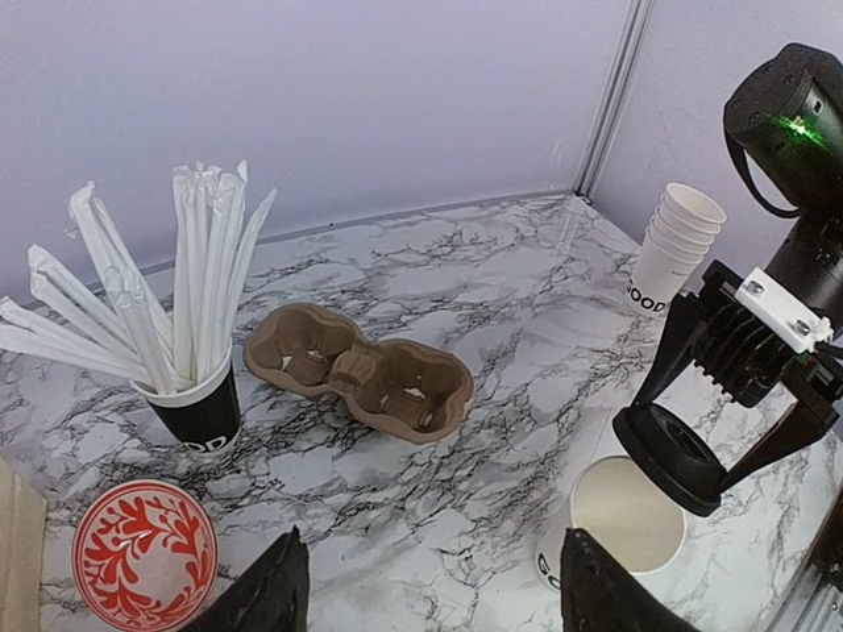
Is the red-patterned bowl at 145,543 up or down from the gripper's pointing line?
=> down
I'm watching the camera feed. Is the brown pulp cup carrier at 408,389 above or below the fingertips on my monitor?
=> Above
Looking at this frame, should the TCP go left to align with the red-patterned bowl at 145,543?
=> Yep
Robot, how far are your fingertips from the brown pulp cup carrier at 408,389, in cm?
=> 34.4
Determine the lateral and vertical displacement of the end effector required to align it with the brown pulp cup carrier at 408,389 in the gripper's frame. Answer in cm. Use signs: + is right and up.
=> [-2.3, -15.2]
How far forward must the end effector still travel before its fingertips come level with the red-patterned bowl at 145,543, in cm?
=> 11.1
